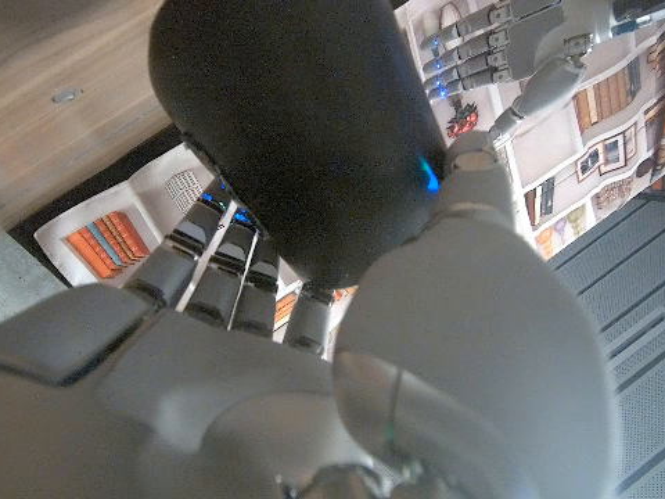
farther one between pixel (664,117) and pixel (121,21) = pixel (664,117)
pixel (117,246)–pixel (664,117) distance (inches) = 60
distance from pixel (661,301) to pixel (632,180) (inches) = 33
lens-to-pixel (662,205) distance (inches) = 77
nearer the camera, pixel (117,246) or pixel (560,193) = pixel (117,246)
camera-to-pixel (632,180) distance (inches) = 42
